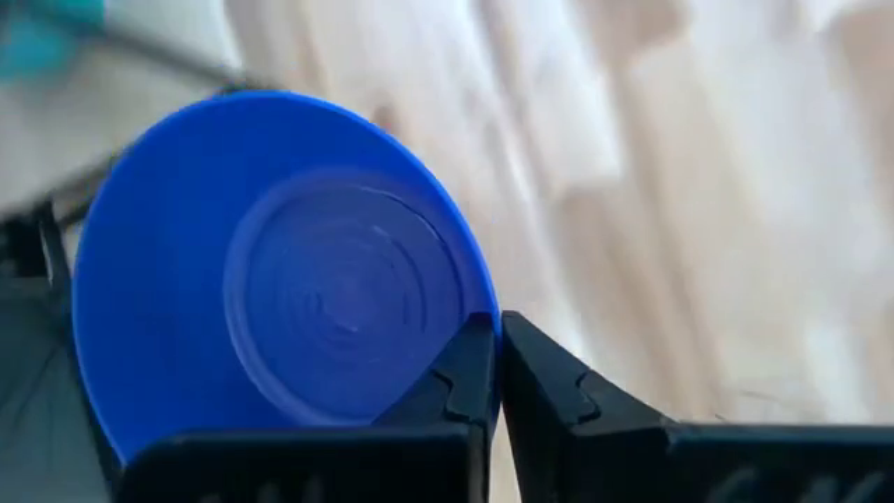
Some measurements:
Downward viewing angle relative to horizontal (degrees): 74 degrees
